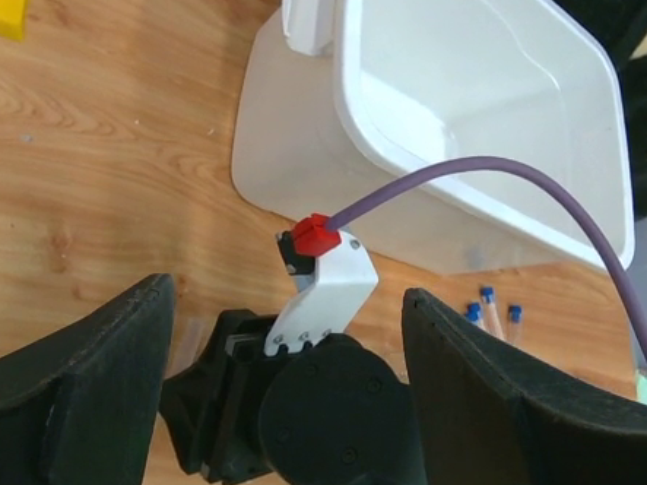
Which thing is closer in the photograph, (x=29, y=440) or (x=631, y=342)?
(x=29, y=440)

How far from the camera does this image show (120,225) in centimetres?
40.6

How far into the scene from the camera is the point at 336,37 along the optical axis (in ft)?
1.10

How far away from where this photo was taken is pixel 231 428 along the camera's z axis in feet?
1.00

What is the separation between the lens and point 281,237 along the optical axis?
12.29 inches

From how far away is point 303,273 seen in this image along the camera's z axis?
0.30 meters

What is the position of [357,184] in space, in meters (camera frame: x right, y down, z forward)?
(0.023, -0.041, 0.402)

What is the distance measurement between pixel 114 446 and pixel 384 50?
517 mm

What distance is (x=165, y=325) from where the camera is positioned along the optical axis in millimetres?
138

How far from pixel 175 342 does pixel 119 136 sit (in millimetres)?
160

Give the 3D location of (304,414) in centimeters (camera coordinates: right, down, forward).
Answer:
(-0.7, 6.5, 21.8)

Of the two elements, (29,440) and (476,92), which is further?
(476,92)

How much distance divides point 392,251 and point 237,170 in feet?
0.56

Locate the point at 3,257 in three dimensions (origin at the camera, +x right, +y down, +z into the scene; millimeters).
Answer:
(-205, 10, 353)

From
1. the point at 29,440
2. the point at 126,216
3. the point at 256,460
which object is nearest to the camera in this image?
the point at 29,440

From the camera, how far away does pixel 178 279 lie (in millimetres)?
427

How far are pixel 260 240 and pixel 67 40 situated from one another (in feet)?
0.71

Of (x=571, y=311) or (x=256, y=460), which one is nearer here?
(x=256, y=460)

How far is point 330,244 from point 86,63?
0.26 m

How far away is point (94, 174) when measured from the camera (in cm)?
40.2

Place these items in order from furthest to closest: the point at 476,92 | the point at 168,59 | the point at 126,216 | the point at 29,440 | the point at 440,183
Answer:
the point at 476,92
the point at 168,59
the point at 126,216
the point at 440,183
the point at 29,440

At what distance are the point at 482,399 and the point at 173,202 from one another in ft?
1.25

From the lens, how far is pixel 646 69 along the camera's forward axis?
56.9 cm
